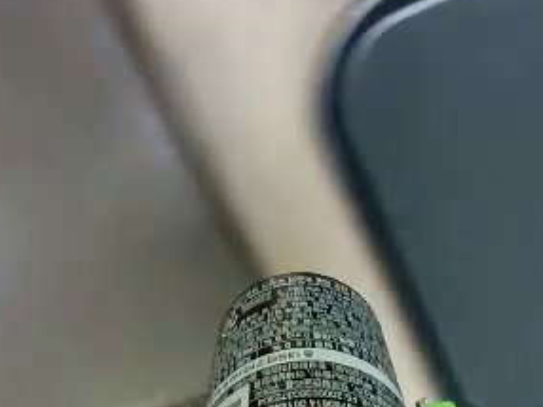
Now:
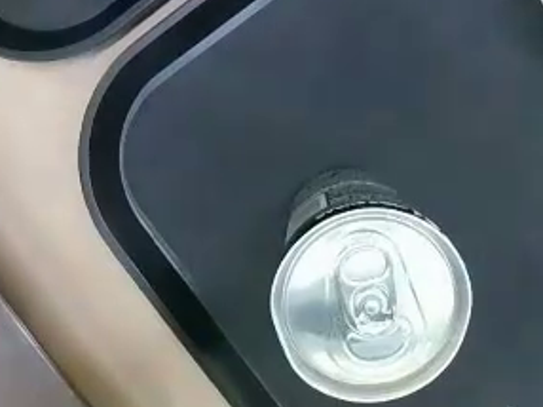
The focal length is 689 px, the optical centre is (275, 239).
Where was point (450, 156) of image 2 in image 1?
out of view
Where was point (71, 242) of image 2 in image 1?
[281, 141]
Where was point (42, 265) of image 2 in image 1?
[248, 157]
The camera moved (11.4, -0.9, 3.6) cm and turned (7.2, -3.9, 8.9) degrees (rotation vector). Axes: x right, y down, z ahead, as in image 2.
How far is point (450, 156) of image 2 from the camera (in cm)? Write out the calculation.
Same point in image 1: out of view, so can't triangulate
Depth ≈ 28.5 cm
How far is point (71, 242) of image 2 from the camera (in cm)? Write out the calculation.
Same point in image 1: (281, 141)
Lens distortion: too large to triangulate
Depth ≈ 30.3 cm
